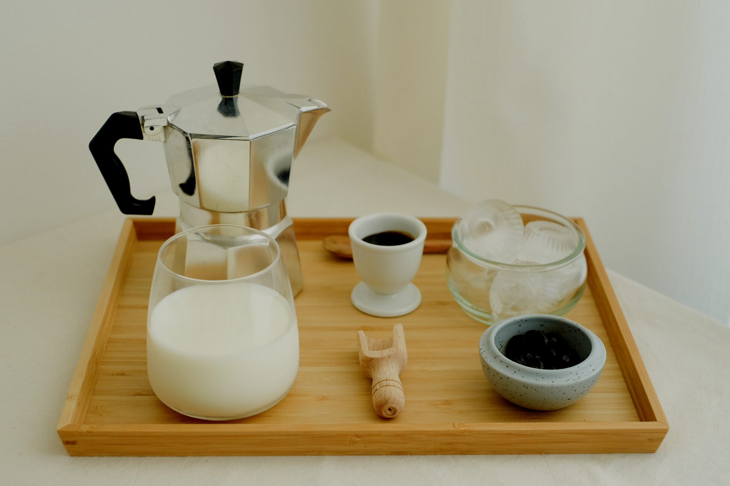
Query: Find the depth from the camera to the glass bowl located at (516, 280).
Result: 602 mm
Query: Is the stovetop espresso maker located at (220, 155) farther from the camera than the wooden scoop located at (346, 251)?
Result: no
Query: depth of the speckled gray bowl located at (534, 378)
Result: 524 mm
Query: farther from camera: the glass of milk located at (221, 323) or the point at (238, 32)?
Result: the point at (238, 32)
